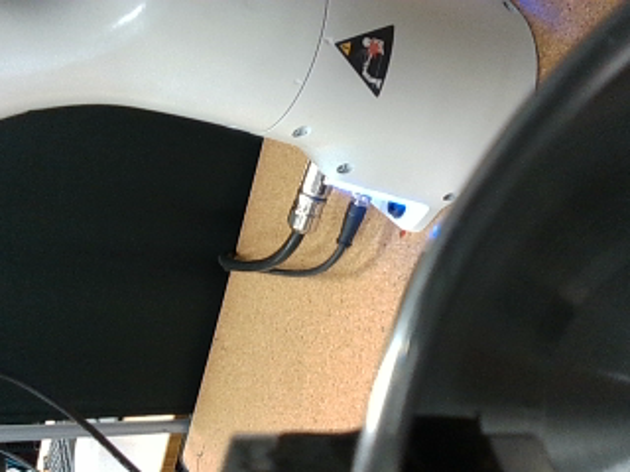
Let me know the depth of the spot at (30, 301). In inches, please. It's 24.0 in away.
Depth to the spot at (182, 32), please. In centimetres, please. 27.4 cm or so.
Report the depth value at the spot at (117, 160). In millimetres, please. Estimated at 610 mm.
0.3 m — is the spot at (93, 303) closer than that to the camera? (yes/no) no
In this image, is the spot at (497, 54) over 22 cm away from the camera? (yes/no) yes
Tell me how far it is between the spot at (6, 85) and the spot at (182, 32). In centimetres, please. About 7.9 cm.
